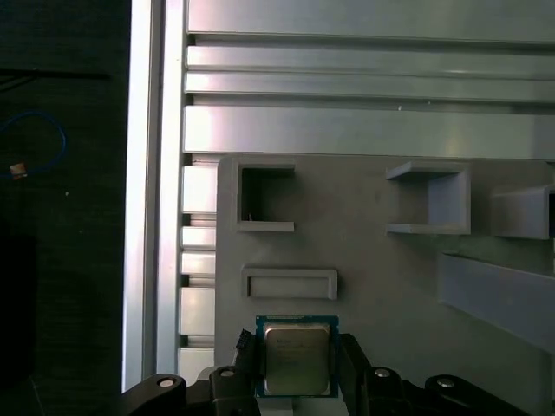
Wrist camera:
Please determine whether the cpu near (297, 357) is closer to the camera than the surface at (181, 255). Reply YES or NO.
YES
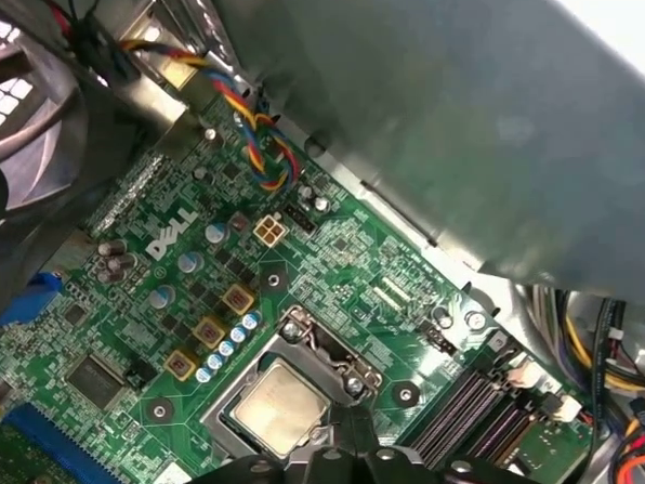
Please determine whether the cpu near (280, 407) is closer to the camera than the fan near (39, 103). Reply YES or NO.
NO
